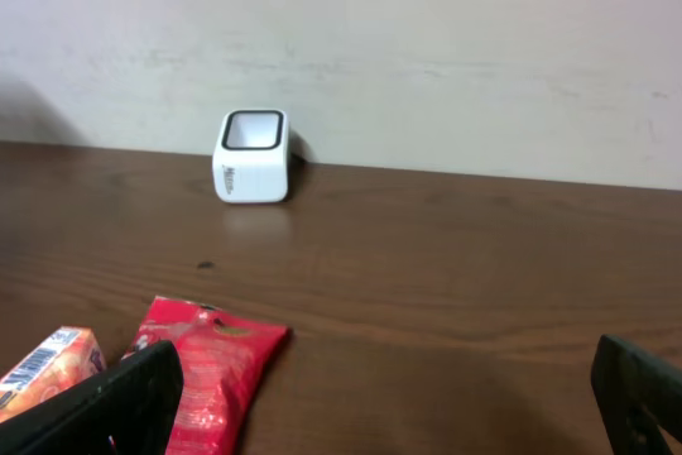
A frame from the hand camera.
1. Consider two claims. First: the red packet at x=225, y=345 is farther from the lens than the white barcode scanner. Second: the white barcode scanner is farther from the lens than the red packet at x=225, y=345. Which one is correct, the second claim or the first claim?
the second claim
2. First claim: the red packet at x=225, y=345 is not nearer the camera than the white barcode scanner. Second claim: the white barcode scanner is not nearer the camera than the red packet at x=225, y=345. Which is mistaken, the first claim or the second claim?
the first claim
